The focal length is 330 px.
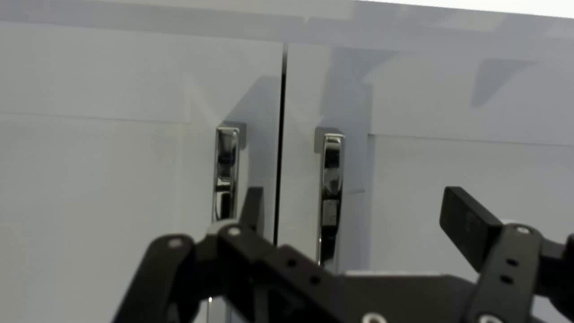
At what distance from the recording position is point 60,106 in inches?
7.97

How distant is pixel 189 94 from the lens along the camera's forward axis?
206 mm

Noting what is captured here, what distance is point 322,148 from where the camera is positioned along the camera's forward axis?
0.19 metres

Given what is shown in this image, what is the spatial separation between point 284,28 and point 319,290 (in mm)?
194

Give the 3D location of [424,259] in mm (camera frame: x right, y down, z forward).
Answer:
(92, 66, 224)

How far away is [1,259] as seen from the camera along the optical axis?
0.20 meters

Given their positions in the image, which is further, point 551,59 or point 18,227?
point 551,59

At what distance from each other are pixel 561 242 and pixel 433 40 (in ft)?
0.55

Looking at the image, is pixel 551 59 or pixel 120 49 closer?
pixel 120 49

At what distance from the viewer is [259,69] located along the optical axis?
0.683 ft

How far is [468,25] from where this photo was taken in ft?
0.79

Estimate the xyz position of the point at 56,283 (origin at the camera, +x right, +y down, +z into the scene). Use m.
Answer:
(-0.146, 0.076, 0.206)

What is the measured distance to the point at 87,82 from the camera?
0.666 feet

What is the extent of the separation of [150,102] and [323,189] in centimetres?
11.9

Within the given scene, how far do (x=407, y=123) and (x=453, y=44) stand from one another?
0.08 metres

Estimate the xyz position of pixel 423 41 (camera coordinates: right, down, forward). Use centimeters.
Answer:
(9.9, -8.9, 24.4)

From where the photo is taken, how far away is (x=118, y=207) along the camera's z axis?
0.677ft

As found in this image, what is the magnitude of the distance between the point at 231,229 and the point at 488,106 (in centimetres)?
19.9

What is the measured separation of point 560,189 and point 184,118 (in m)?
0.26

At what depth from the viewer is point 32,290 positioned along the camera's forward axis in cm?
20.5
